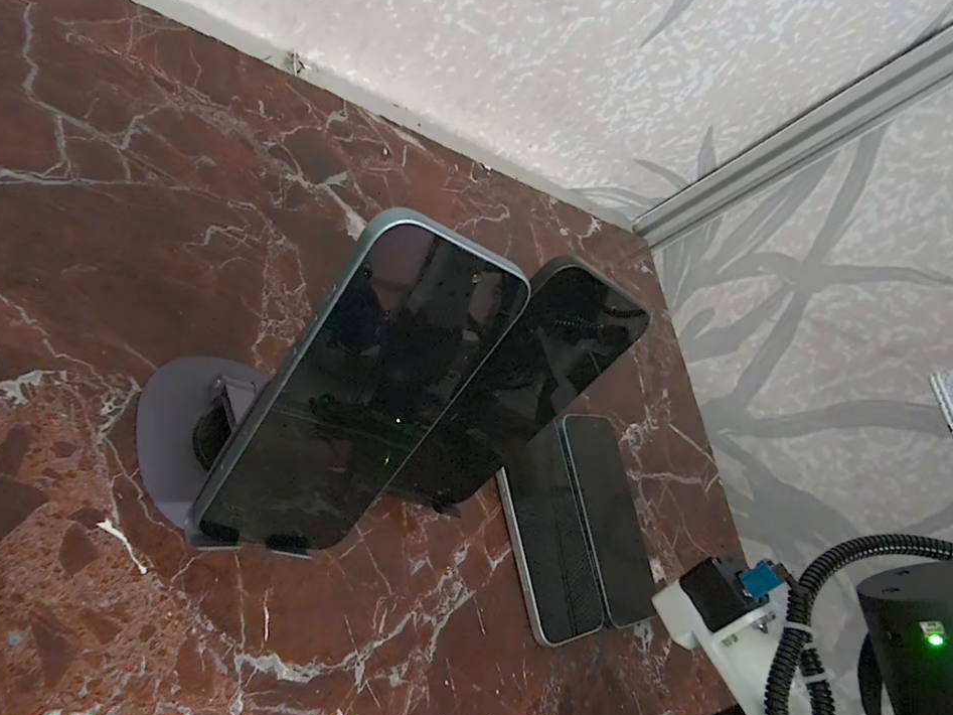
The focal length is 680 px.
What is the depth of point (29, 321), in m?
0.28
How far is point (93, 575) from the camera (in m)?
0.27
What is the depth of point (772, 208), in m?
0.71
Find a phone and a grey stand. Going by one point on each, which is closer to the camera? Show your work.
Phone: pixel (426, 300), depth ≈ 22.9 cm
Grey stand: pixel (191, 384), depth ≈ 32.2 cm
Comparison: 22.9 < 32.2
Closer to the camera: phone
